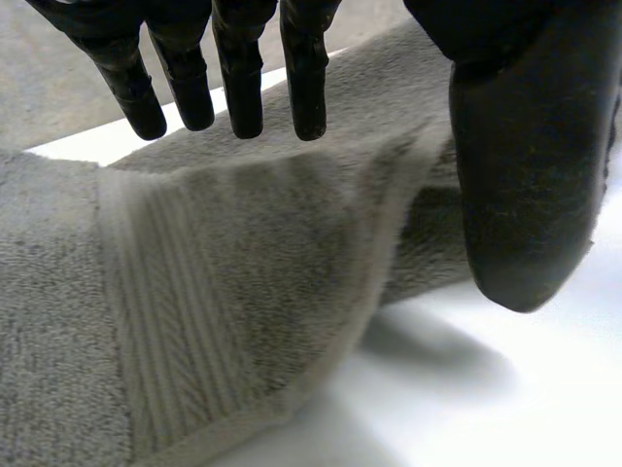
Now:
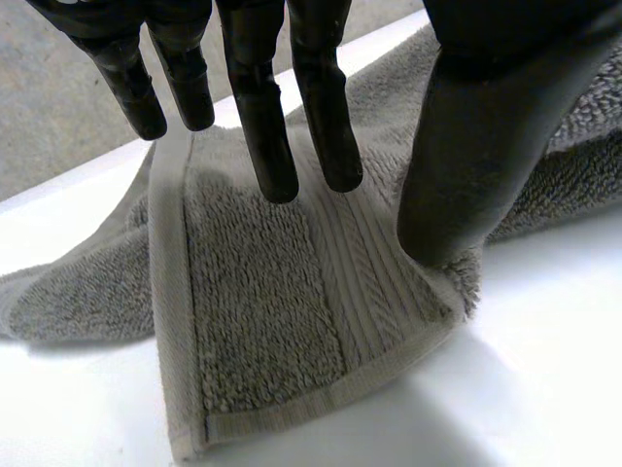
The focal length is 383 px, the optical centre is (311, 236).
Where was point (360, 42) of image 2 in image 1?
[273, 74]
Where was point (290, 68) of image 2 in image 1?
hidden
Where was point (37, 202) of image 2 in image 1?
out of view
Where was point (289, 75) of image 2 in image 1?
hidden
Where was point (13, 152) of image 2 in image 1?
out of view
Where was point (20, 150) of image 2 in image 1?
out of view
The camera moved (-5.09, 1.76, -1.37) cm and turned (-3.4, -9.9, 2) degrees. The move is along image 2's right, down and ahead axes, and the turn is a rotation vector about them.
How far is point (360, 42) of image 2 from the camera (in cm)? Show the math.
In image 1: (273, 74)
Lens distortion: small
Corrected for the turn = (273, 74) rotated by (3.4, 9.9, -2) degrees = (333, 47)
Parallax in x = 333 - 360 = -27 px
Pixels from centre = 333 - 311 = 22 px
Depth = (focal length * move right - pixels from centre * move ahead) / parallax = (383 * (-5.09) - 22 * (-1.37)) / (-27) = (-1949.47 - (-30.14)) / (-27) = -1919.33 / (-27) = 71.1 cm
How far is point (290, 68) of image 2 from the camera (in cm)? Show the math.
In image 1: hidden, so can't triangulate
Estimated depth: about 71.0 cm
